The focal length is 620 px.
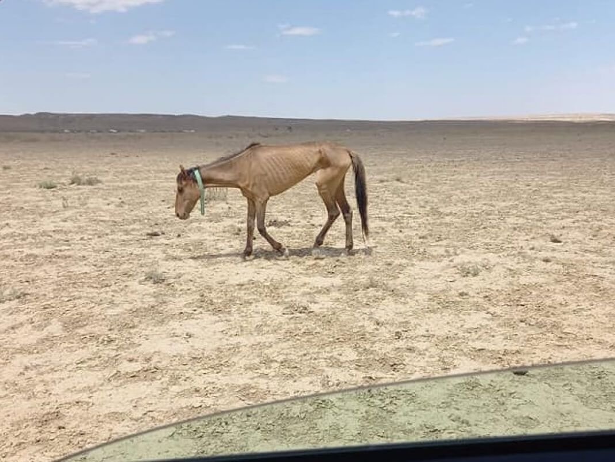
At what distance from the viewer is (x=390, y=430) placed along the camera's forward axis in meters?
2.09

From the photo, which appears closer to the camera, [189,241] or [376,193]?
[189,241]

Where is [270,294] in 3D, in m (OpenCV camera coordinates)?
(-0.41, 0.71, 6.89)

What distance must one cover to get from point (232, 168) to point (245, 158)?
0.75ft

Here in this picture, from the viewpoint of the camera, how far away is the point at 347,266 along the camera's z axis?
26.3 feet

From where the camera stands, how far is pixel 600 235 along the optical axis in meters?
9.68

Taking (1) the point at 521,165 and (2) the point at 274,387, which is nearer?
(2) the point at 274,387

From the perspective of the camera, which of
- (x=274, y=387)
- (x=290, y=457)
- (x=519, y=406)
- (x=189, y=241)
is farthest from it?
(x=189, y=241)

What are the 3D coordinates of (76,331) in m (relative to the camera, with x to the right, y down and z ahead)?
(-2.19, 0.95, 5.81)

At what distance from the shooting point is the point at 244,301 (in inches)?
261

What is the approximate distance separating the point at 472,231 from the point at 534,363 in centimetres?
569

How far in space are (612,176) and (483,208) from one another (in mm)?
7644

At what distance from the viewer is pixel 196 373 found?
15.7 feet

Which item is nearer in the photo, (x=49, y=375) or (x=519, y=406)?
(x=519, y=406)

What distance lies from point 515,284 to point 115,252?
18.5 feet

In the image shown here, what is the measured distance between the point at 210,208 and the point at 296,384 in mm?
9431

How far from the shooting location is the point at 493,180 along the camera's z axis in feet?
59.4

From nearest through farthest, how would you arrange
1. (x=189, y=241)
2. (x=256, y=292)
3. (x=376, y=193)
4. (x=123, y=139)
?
(x=256, y=292) → (x=189, y=241) → (x=376, y=193) → (x=123, y=139)

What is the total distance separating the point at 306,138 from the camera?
6232 cm

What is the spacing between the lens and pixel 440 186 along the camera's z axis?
17.2 metres

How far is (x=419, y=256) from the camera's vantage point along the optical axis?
8.52m

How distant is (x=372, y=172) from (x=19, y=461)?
1952cm

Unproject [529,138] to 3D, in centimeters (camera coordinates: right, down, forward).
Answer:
(1642, -681, 4575)
